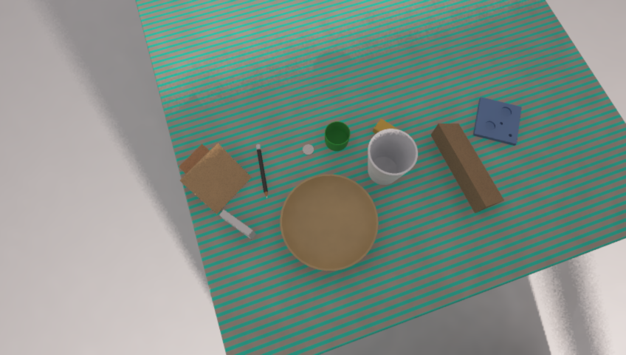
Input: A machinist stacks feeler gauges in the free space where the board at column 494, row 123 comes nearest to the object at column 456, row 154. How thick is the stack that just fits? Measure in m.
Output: 0.01
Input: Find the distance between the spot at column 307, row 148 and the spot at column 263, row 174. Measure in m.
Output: 0.09
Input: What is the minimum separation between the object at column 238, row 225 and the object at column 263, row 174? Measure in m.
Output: 0.06
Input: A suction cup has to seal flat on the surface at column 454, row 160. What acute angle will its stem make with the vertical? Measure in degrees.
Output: 89
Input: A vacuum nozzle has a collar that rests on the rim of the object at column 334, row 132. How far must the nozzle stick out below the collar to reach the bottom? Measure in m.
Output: 0.03
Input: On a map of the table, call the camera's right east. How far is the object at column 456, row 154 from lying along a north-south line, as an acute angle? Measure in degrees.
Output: 22
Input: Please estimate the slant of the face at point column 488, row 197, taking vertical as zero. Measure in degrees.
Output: 51
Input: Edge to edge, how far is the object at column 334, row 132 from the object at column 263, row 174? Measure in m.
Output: 0.11
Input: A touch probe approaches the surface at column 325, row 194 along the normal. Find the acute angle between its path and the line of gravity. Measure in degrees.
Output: 25
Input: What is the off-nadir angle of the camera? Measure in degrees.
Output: 18
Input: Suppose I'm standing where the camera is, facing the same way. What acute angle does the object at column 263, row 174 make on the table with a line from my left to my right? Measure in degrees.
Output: 79
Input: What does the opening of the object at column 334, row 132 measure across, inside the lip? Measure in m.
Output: 0.04
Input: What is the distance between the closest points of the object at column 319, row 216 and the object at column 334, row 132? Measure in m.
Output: 0.05
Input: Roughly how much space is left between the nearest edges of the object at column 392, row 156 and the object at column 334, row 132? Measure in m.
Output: 0.04
